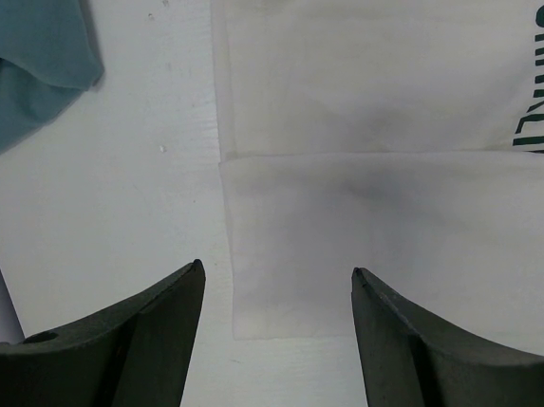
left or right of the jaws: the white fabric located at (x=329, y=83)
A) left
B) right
B) right
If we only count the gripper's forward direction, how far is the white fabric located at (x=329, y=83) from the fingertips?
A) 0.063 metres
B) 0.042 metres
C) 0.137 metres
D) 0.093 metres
C) 0.137 metres
